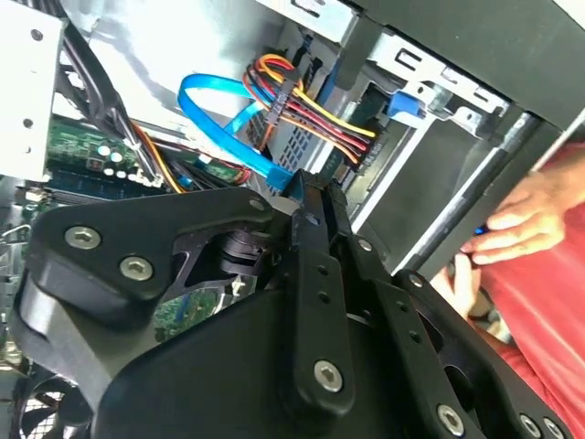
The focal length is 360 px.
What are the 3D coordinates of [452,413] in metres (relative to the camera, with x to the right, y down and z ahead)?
(0.030, 0.036, 0.066)

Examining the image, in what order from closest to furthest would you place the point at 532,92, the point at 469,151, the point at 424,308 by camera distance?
1. the point at 424,308
2. the point at 532,92
3. the point at 469,151

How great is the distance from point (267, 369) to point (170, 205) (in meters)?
0.047

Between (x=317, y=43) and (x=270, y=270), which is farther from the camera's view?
(x=317, y=43)

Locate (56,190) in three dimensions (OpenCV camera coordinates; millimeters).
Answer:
(-186, -22, 285)

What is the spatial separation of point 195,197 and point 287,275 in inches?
1.30

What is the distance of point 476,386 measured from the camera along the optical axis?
9.0 cm

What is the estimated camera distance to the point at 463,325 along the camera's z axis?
0.104m

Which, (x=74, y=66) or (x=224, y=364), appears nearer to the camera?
(x=224, y=364)

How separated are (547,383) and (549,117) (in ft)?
2.116

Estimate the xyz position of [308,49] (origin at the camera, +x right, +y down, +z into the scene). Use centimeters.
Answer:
(1.1, -10.7, 23.1)

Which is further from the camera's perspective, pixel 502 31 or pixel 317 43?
pixel 317 43

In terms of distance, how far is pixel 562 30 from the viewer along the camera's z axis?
147 millimetres

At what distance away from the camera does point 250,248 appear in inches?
4.33

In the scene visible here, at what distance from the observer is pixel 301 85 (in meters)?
0.165

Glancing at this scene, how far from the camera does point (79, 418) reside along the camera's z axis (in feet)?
1.032

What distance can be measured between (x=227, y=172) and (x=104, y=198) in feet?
0.316

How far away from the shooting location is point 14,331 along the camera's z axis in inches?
2.89

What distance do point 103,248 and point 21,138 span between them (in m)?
0.089

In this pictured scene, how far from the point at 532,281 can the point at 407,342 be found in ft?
2.307

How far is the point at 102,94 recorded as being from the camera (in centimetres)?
16.4

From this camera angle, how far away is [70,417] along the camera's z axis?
1.029ft

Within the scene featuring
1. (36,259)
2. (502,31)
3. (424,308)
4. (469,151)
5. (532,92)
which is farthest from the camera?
(469,151)
